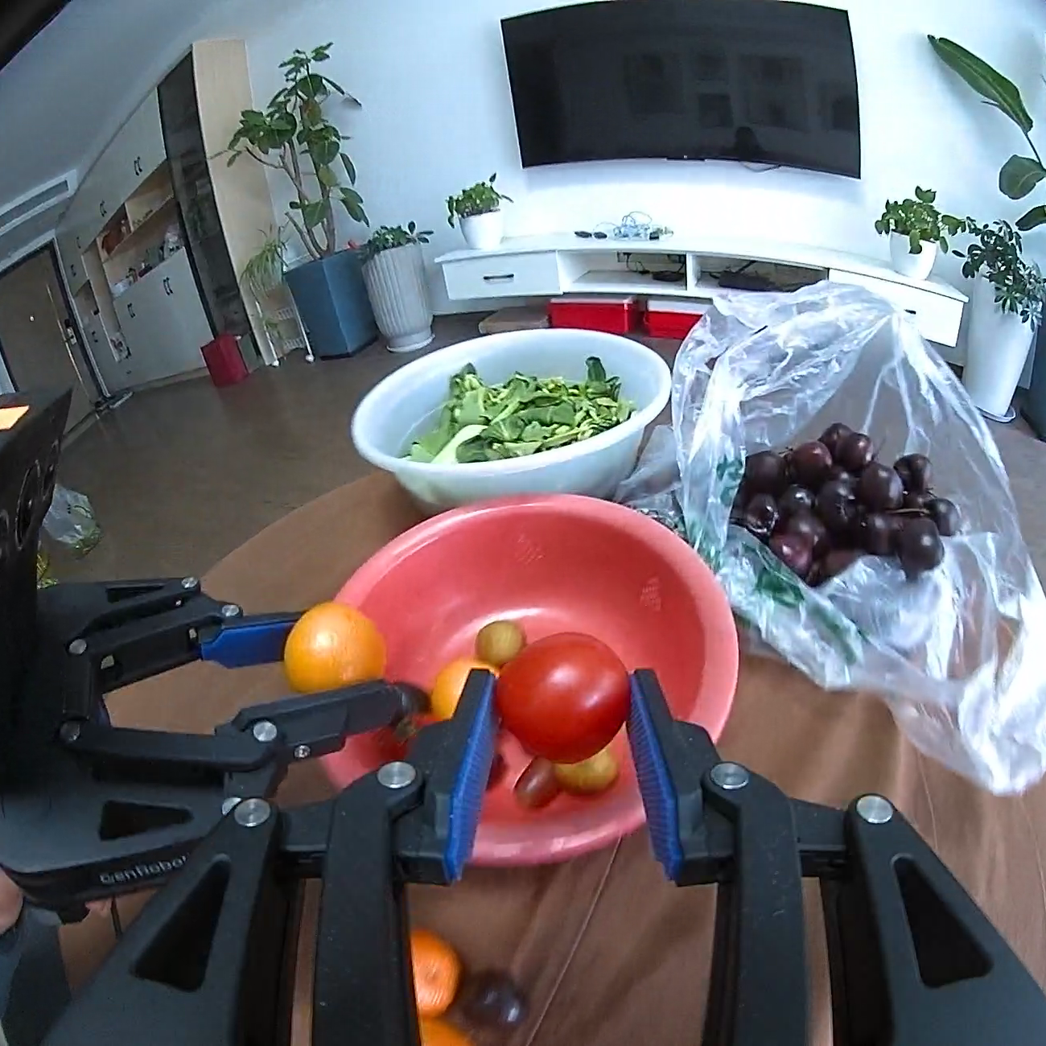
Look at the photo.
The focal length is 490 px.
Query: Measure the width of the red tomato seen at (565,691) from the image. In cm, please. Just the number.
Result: 3.1
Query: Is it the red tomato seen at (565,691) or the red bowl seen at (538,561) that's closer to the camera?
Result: red tomato
